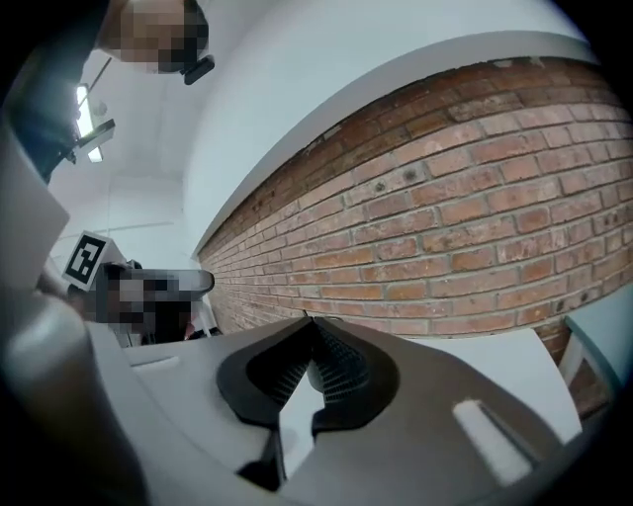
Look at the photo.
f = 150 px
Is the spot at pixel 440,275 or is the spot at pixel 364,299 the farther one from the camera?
the spot at pixel 364,299
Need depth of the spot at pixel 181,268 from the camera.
1992 mm
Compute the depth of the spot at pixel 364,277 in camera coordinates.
429 mm
